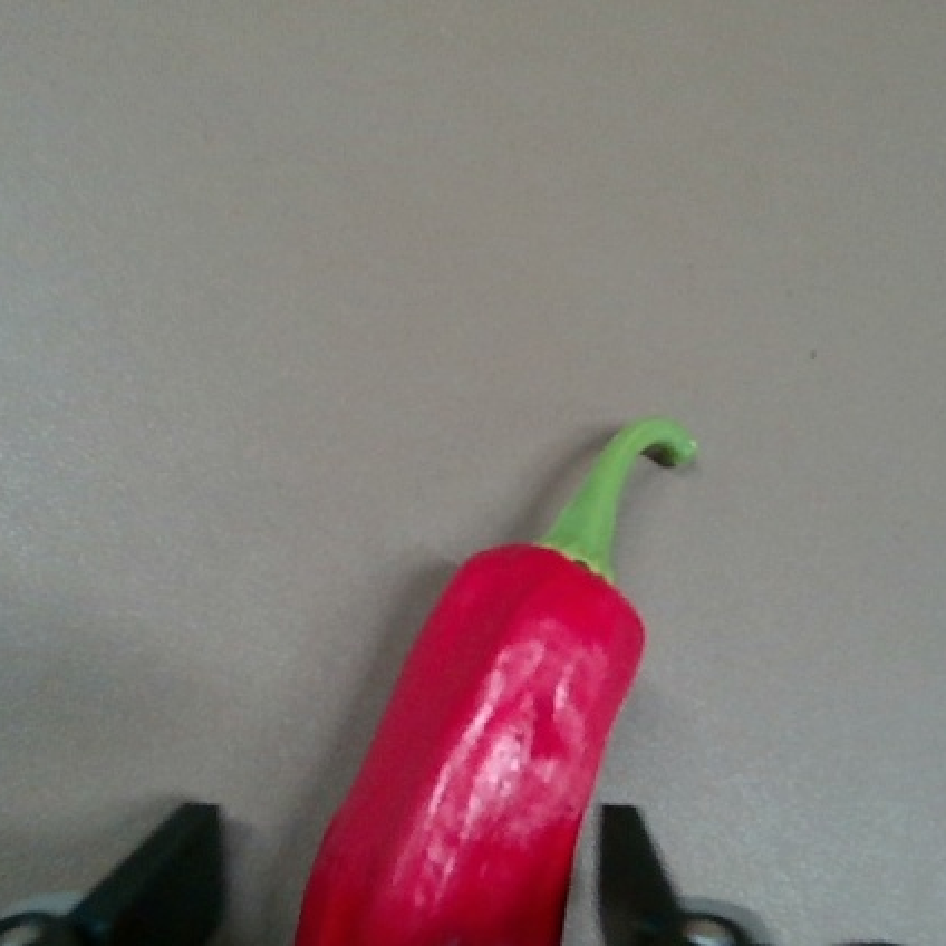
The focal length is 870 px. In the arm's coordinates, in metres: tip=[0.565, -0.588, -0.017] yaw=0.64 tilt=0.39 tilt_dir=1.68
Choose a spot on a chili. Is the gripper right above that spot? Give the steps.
Chili: pixel (469, 837)
Going straight down, the gripper lands at: (410, 872)
Error right in the picture ~ 0.002 m
Error up in the picture ~ 0.010 m
Picture right, in the arm's axes = (cos(yaw), sin(yaw)) = (cos(0.64), sin(0.64)) = (0.802, 0.597)
Picture up, in the arm's axes = (-sin(yaw), cos(yaw)) = (-0.597, 0.802)
Move = error right * picture right + error up * picture up = 0.002 * (0.802, 0.597) + 0.010 * (-0.597, 0.802) = (-0.004, 0.009) m
Goal = tip + move = (0.565, -0.588) + (-0.004, 0.009) = (0.561, -0.579) m
Length of the move = sqrt((-0.004)**2 + 0.009**2) = 0.010 m
Lined up (within 0.02 m)? 0.010 < 0.02, so yes
